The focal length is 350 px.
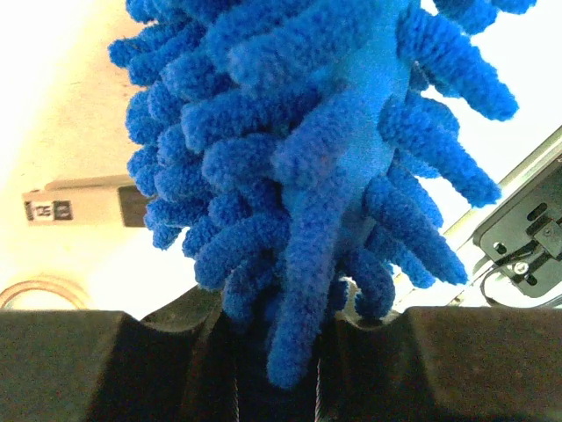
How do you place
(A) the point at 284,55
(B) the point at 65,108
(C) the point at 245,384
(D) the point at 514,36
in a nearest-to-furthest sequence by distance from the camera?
(A) the point at 284,55, (C) the point at 245,384, (D) the point at 514,36, (B) the point at 65,108

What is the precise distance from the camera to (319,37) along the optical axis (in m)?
0.062

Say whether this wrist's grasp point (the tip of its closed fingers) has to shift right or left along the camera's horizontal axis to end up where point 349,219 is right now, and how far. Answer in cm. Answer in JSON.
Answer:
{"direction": "right", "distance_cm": 1.7}

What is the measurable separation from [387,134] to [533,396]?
5.2 cm

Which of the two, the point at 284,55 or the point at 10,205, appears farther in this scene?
the point at 10,205

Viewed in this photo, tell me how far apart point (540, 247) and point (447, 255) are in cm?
23.5

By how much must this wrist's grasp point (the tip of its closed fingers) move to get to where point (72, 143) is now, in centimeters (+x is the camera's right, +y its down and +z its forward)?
(-15.4, -6.8, 10.6)

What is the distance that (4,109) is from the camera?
252 millimetres

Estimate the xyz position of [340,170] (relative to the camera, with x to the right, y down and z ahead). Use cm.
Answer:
(1.2, -0.8, 7.0)

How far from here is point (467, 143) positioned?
244 mm

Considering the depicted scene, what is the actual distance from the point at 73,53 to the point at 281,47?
0.248 m

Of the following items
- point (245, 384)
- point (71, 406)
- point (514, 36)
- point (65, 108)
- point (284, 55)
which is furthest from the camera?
point (65, 108)

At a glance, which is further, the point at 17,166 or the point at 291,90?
the point at 17,166

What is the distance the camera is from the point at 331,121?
0.213ft

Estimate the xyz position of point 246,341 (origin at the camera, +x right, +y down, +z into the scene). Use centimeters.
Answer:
(-0.9, 3.3, 8.7)

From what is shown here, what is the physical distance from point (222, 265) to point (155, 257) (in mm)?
215

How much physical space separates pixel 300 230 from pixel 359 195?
0.050 ft

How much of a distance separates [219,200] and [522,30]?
0.849 feet

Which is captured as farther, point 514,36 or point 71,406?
point 514,36

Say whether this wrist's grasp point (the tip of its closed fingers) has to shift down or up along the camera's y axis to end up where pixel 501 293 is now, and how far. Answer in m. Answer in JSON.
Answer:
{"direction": "down", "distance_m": 0.046}

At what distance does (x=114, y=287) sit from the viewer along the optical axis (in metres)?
0.280

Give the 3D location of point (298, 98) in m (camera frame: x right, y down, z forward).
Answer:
(0.003, -0.022, 0.068)

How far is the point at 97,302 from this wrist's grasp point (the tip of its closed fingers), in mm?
210

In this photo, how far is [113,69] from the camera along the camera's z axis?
0.243 meters

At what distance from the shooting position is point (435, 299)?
270 mm

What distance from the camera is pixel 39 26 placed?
0.785ft

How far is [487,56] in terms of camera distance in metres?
0.232
